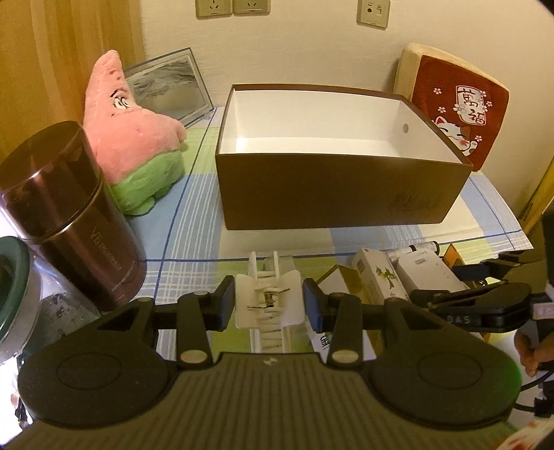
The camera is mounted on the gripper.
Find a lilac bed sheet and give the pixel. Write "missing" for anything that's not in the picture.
missing
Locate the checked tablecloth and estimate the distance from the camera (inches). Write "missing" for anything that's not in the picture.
193,208, 14.5in
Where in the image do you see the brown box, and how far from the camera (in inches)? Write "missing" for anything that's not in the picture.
332,187, 11.4in
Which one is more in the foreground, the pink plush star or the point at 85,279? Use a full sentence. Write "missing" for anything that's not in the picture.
Of the pink plush star and the point at 85,279, the lower depth value goes to the point at 85,279.
